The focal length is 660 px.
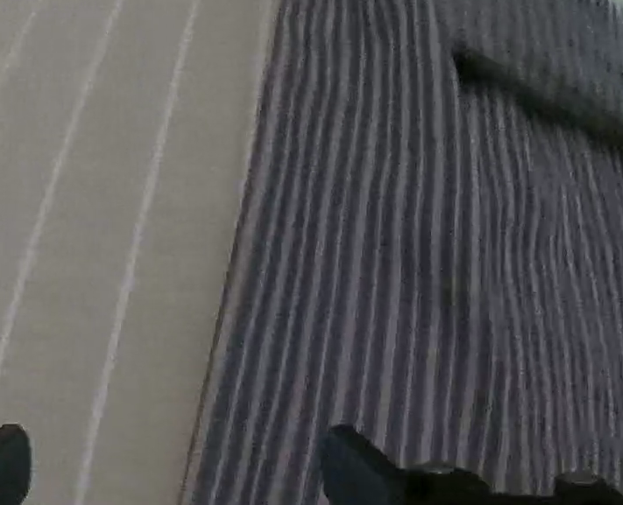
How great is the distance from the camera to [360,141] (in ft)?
0.91

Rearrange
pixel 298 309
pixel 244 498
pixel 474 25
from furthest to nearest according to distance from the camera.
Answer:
pixel 474 25 > pixel 298 309 > pixel 244 498

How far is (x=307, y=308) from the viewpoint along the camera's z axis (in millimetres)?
235

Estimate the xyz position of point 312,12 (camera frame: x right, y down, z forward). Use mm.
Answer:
(4, -117, 304)

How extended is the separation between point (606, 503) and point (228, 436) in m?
0.14

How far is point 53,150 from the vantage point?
227 millimetres

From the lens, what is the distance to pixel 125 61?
10.16 inches

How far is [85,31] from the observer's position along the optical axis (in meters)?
0.26

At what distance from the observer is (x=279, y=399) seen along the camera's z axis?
0.705ft

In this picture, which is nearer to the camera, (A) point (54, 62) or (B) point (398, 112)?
(A) point (54, 62)

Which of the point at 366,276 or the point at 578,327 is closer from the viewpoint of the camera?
the point at 366,276

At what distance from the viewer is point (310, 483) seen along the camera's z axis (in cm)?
20.3

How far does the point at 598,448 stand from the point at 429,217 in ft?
0.44

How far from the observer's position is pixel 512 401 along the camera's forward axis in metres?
0.25

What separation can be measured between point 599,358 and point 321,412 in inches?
6.38

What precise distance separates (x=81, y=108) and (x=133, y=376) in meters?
0.11

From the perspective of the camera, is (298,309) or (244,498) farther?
(298,309)

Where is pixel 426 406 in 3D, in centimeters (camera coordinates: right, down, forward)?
(4.4, 5.6, 23.4)

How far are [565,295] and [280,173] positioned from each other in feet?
0.50

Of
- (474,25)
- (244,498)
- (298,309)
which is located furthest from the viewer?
(474,25)

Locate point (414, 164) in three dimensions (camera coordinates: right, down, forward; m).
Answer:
(0.045, -0.038, 0.279)

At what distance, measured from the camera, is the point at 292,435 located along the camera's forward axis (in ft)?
0.69

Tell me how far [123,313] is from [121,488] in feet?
0.20
